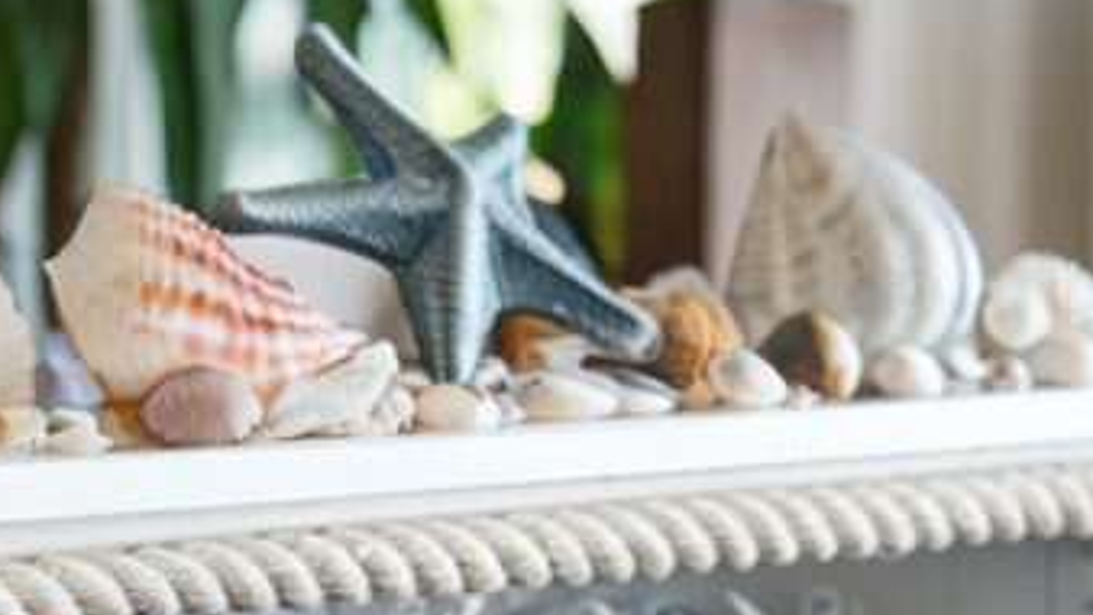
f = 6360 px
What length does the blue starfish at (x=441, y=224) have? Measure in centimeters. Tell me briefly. It measures roughly 21 cm.
